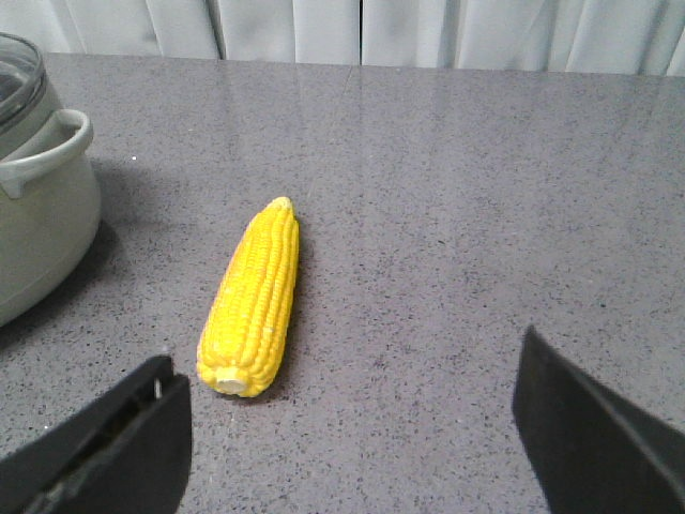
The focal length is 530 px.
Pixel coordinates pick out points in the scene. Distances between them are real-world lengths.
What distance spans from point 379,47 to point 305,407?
52.8 cm

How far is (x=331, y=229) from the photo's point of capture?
45.3cm

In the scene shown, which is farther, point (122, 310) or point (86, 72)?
point (86, 72)

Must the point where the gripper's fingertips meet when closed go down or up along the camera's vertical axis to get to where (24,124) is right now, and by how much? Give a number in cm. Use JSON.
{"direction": "up", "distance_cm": 10.6}

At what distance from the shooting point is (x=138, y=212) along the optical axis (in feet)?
1.567

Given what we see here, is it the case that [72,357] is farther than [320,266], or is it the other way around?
[320,266]

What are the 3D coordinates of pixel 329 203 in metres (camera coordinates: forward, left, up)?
(0.482, 0.009, 0.037)

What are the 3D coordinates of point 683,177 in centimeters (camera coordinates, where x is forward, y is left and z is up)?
(50.0, -32.4, 6.4)

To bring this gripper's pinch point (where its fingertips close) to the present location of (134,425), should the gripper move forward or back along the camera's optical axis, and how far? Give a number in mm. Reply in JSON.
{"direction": "back", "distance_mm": 27}

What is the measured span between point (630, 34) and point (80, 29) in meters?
0.726

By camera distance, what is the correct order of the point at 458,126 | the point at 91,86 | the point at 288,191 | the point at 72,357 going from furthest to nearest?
the point at 91,86
the point at 458,126
the point at 288,191
the point at 72,357

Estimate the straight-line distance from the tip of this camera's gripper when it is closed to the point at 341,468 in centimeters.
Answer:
20.0

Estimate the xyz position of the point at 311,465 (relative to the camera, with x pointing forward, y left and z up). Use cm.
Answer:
(29.6, 1.5, -12.3)

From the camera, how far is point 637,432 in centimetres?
7.8

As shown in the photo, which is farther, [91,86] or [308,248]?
[91,86]

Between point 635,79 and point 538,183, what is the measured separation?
0.286 m

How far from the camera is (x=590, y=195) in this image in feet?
1.583

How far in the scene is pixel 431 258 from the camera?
422 mm

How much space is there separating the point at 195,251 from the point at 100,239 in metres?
0.086

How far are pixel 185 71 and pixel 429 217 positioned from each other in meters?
0.434

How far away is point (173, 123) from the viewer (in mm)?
603

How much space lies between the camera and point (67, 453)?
76 millimetres

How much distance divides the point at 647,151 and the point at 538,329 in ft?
0.939

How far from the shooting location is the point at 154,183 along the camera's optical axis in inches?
20.14

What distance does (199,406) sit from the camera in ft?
1.069

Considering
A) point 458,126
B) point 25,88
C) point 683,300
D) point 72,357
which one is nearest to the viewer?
point 25,88

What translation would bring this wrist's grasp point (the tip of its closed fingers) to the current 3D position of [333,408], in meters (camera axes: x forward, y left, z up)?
(0.206, 0.007, -0.068)
